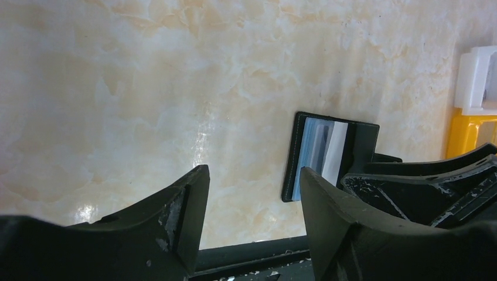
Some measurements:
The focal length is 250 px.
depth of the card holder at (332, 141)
Around 30.7 cm.
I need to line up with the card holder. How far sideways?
I'd say 9.6 cm right.
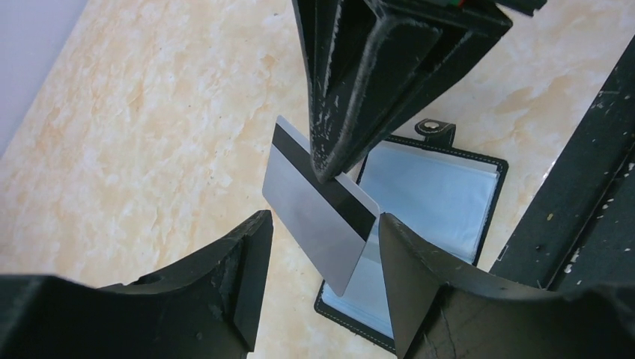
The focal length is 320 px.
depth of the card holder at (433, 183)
Around 24.2 cm.
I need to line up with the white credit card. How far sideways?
I'd say 0.2 cm right.
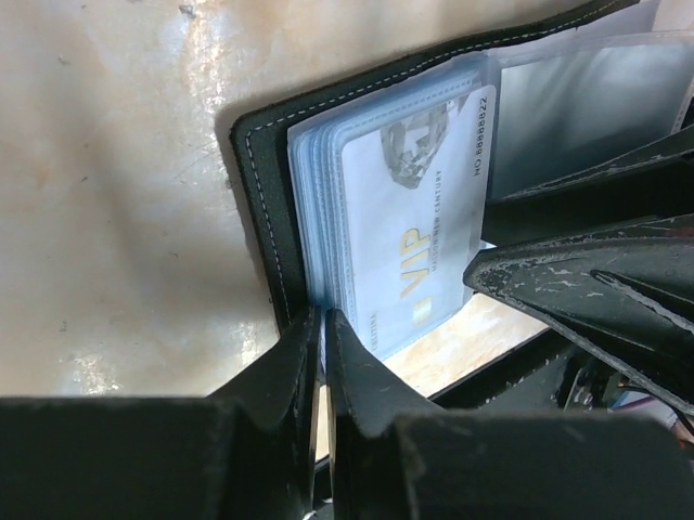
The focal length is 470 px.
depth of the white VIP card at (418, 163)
Around 13.2 cm.
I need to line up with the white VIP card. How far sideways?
I'd say 2.8 cm right.
